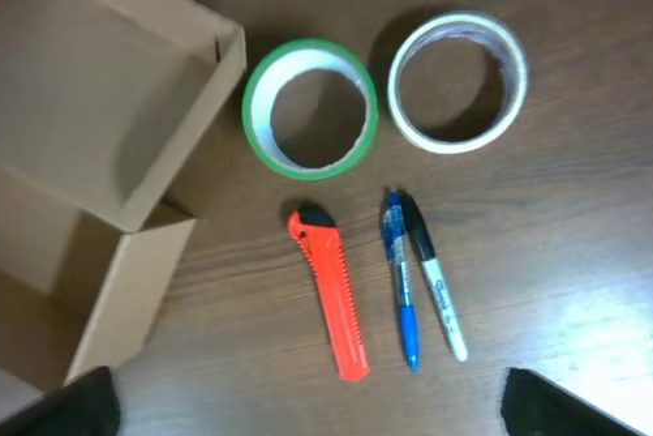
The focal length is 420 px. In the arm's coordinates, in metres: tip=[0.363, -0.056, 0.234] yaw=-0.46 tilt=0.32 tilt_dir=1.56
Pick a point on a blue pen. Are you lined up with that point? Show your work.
Blue pen: at (394, 221)
Spot straight below the gripper: (359, 233)
Gap right in the image ≈ 0.026 m
Gap up in the image ≈ 0.012 m
Image right, in the arm's axes = (cos(yaw), sin(yaw)) = (cos(-0.46), sin(-0.46)) = (0.896, -0.444)
Image up, in the arm's axes = (-sin(yaw), cos(yaw)) = (0.444, 0.896)
Move = gap right * image right + gap up * image up = 0.026 * (0.896, -0.444) + 0.012 * (0.444, 0.896) = (0.029, -0.001) m
New position = tip + move = (0.363, -0.056) + (0.029, -0.001) = (0.392, -0.057) m
Distance to move = sqrt(0.029^2 + (-0.001)^2) = 0.029 m
Lined up (within 0.02 m)? 0.029 >= 0.02, so no
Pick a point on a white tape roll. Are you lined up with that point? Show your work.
White tape roll: at (467, 25)
Spot straight below the gripper: (359, 233)
Gap right in the image ≈ 0.069 m
Gap up in the image ≈ 0.146 m
Image right, in the arm's axes = (cos(yaw), sin(yaw)) = (cos(-0.46), sin(-0.46)) = (0.896, -0.444)
Image up, in the arm's axes = (-sin(yaw), cos(yaw)) = (0.444, 0.896)
Move = gap right * image right + gap up * image up = 0.069 * (0.896, -0.444) + 0.146 * (0.444, 0.896) = (0.127, 0.100) m
New position = tip + move = (0.363, -0.056) + (0.127, 0.100) = (0.490, 0.044) m
Distance to move = sqrt(0.127^2 + 0.100^2) = 0.162 m
Lined up (within 0.02 m)? 0.162 >= 0.02, so no
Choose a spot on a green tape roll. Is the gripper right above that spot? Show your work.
Green tape roll: at (305, 56)
Spot straight below the gripper: (359, 233)
Gap right in the image ≈ -0.038 m
Gap up in the image ≈ 0.126 m
Image right, in the arm's axes = (cos(yaw), sin(yaw)) = (cos(-0.46), sin(-0.46)) = (0.896, -0.444)
Image up, in the arm's axes = (-sin(yaw), cos(yaw)) = (0.444, 0.896)
Move = gap right * image right + gap up * image up = -0.038 * (0.896, -0.444) + 0.126 * (0.444, 0.896) = (0.022, 0.130) m
New position = tip + move = (0.363, -0.056) + (0.022, 0.130) = (0.385, 0.074) m
Distance to move = sqrt(0.022^2 + 0.130^2) = 0.132 m
Lined up (within 0.02 m)? 0.132 >= 0.02, so no
